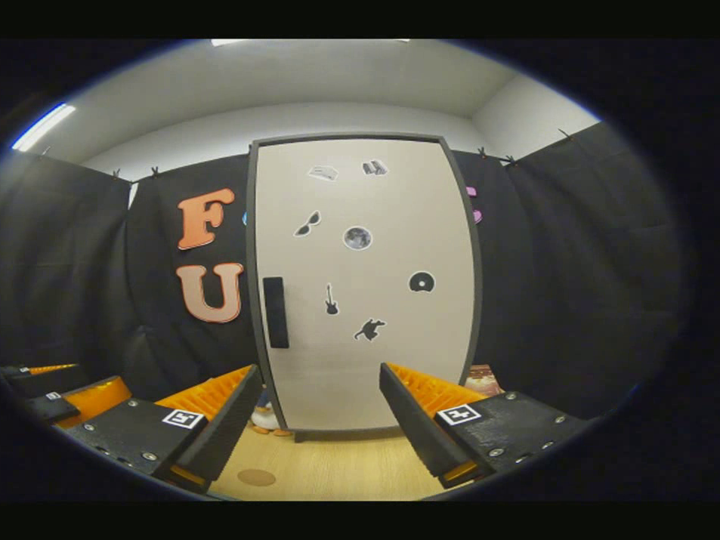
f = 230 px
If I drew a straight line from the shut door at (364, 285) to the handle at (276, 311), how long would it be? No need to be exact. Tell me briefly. As the crow flies, the shut door at (364, 285) to the handle at (276, 311) is 15cm.
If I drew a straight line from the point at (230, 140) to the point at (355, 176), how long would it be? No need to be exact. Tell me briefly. As the crow flies, the point at (230, 140) to the point at (355, 176) is 111cm.
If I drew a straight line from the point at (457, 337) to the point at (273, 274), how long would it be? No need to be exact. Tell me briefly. As the crow flies, the point at (457, 337) to the point at (273, 274) is 36cm.
